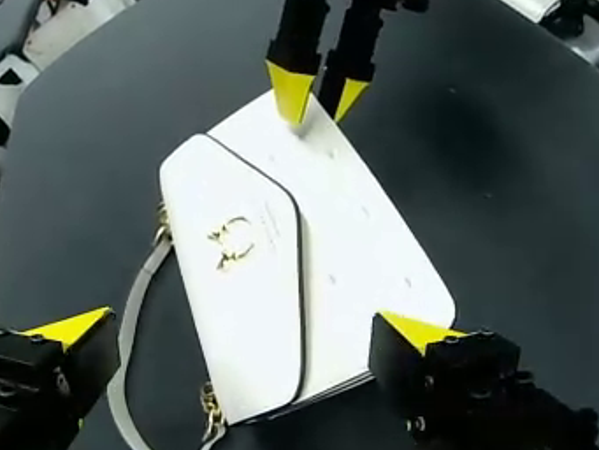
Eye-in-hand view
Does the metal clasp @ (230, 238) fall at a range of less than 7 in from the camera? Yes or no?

no

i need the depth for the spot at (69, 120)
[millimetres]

Maybe 445 mm.

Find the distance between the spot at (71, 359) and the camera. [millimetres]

74 mm, roughly.

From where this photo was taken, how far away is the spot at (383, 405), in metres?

The depth is 0.207 m.

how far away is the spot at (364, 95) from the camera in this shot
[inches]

I'd estimate 12.4 in.

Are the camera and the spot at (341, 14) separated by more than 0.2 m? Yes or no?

yes

